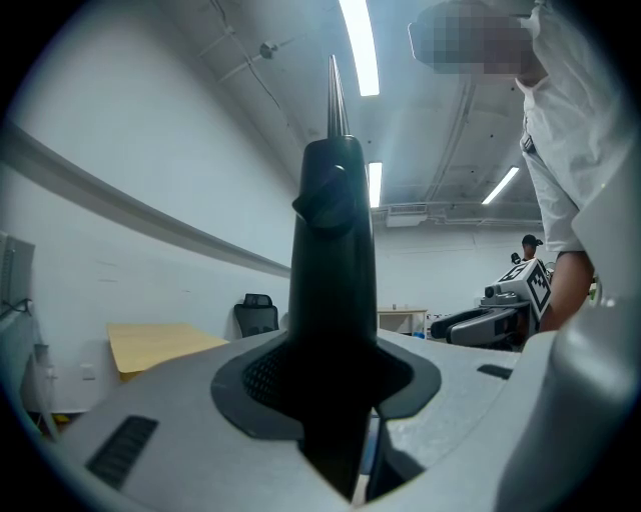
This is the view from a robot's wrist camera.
the office chair located at (256,310) z distance from camera	163 cm
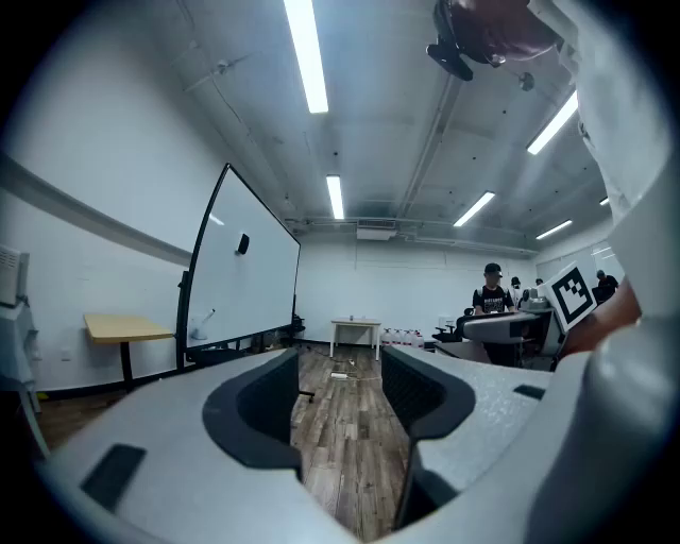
the white table located at (355,324) z distance from camera	325 cm
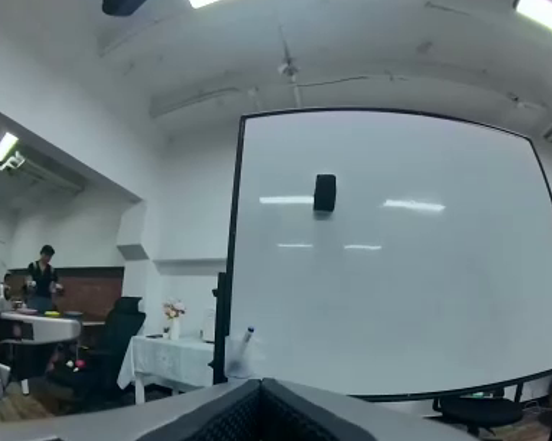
the whiteboard located at (397,251) z distance from camera	57 cm
